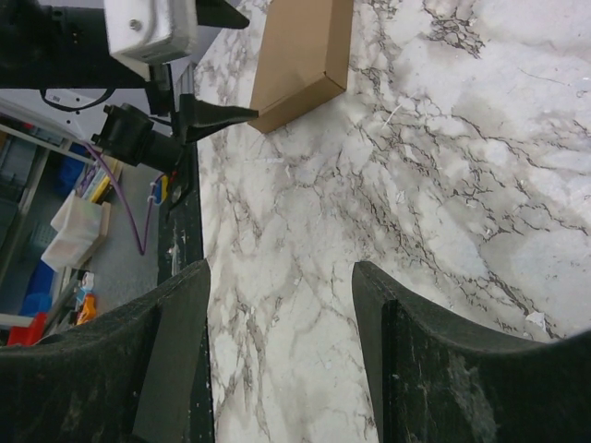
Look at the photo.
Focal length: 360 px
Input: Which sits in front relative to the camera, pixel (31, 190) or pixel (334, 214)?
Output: pixel (334, 214)
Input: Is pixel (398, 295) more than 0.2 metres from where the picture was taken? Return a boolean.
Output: false
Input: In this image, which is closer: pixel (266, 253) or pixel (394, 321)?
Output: pixel (394, 321)
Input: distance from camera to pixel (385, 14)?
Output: 0.361 metres
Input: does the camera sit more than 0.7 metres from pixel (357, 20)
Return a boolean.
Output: false
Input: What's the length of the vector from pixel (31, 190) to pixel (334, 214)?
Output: 2.553 metres
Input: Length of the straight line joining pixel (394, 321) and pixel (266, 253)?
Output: 0.299 metres
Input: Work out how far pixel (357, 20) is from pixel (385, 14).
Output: 0.040 metres
